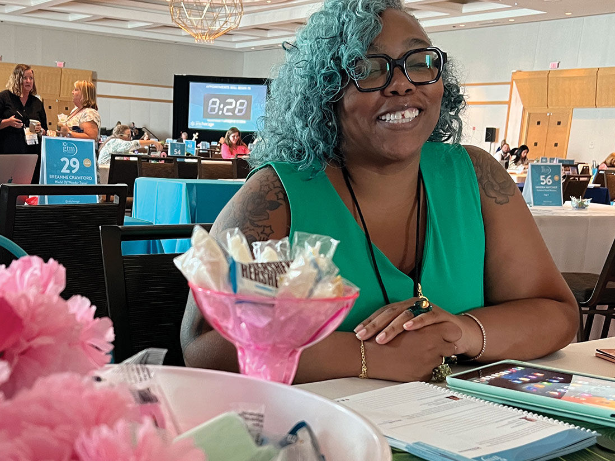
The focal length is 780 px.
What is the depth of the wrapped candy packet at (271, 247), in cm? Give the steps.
Edges: (253, 253), (290, 247)
Actual span ≈ 3.8 cm
Span in pixels = sqrt((290 - 253)^2 + (253 - 247)^2) = 37 px
Depth = focal length * actual span / span in pixels = 780 * 3.8 / 37 = 80.1 cm
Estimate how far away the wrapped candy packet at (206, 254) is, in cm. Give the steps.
Edges: (195, 225), (231, 292)
Actual span ≈ 6.9 cm
Span in pixels = sqrt((231 - 195)^2 + (292 - 225)^2) = 76 px
Depth = focal length * actual span / span in pixels = 780 * 6.9 / 76 = 70.8 cm
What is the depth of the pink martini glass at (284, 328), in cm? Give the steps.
Edges: (190, 290), (358, 291)
Actual span ≈ 15.3 cm
Span in pixels = sqrt((358 - 190)^2 + (291 - 290)^2) = 168 px
Depth = focal length * actual span / span in pixels = 780 * 15.3 / 168 = 71.0 cm
